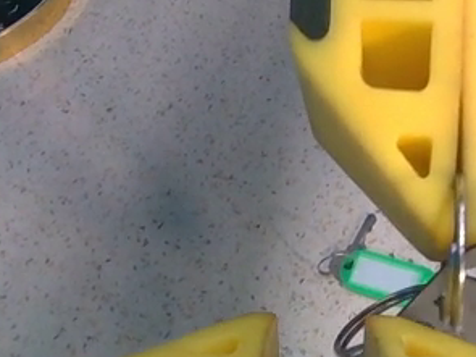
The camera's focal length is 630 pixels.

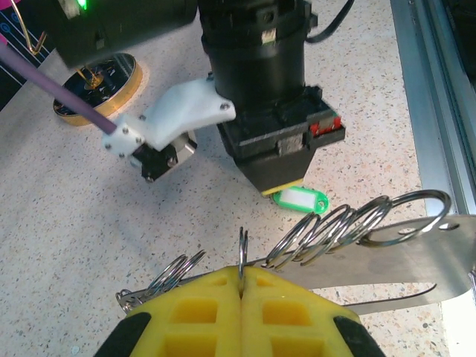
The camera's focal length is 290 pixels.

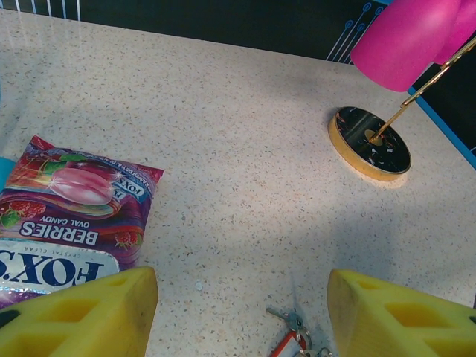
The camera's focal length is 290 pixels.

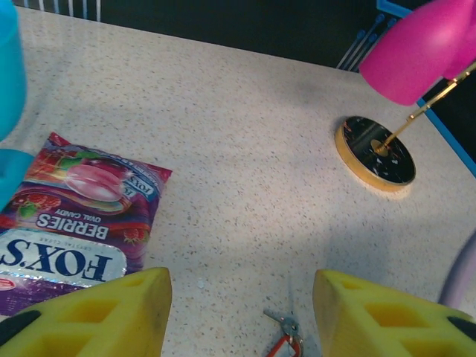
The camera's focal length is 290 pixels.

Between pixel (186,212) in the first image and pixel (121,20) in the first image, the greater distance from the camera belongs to pixel (121,20) in the first image.
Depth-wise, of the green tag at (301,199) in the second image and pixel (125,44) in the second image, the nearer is pixel (125,44) in the second image.
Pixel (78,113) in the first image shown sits 16.6 inches from the camera.
